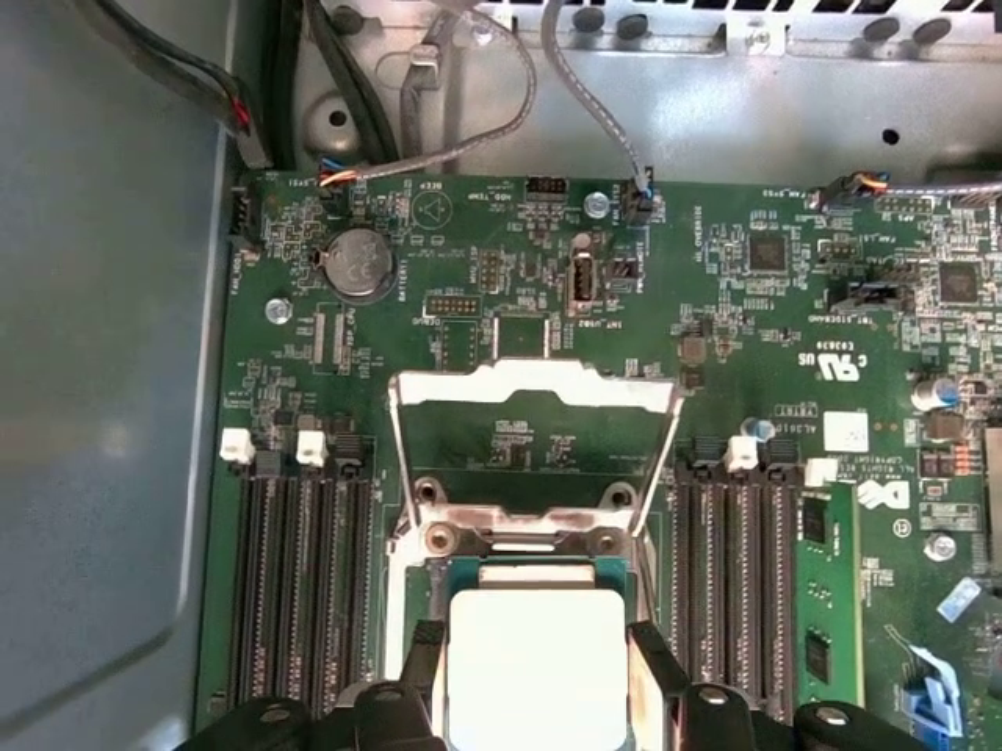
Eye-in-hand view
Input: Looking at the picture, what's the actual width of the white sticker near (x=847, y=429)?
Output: 1.3 cm
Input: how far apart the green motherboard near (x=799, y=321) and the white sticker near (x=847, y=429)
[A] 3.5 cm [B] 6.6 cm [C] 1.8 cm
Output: A
